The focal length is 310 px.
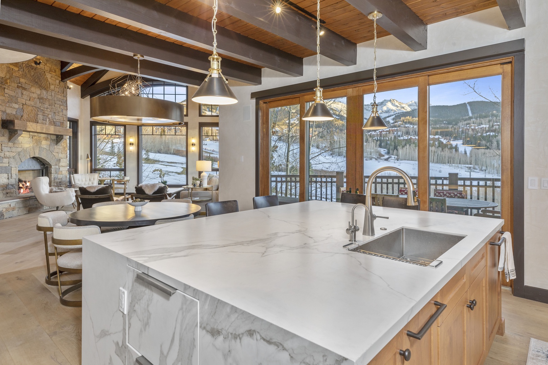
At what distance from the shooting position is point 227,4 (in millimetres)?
2492

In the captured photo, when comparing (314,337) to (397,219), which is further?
(397,219)

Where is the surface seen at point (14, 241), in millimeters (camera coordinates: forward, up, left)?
(4980, -932, 4119)

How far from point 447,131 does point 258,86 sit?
3065 mm

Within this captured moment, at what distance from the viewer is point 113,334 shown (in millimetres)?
1422

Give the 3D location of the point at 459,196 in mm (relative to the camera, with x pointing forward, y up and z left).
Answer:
(3416, -149, -2022)

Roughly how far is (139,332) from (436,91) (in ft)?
12.0

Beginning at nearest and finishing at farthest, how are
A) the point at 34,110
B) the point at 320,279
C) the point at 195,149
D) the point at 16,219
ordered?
1. the point at 320,279
2. the point at 16,219
3. the point at 34,110
4. the point at 195,149

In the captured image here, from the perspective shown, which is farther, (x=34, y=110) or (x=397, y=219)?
(x=34, y=110)

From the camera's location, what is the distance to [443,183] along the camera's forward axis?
3.52m

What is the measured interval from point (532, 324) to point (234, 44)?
3.93 meters

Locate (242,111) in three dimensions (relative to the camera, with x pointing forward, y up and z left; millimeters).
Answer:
(5586, 1262, 554)

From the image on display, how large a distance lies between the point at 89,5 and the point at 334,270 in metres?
2.79

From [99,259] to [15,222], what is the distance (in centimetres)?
683

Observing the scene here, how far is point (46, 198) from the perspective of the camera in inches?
287

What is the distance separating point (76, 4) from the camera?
8.20 feet

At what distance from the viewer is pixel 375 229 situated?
185cm

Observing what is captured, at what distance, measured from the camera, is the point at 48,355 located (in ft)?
6.77

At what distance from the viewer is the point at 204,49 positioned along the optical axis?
4.35 m

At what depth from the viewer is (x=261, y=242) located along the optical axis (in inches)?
60.7

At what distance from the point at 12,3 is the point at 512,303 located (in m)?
5.29

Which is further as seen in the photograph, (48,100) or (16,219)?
(48,100)

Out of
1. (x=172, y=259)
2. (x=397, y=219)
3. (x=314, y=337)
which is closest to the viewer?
(x=314, y=337)
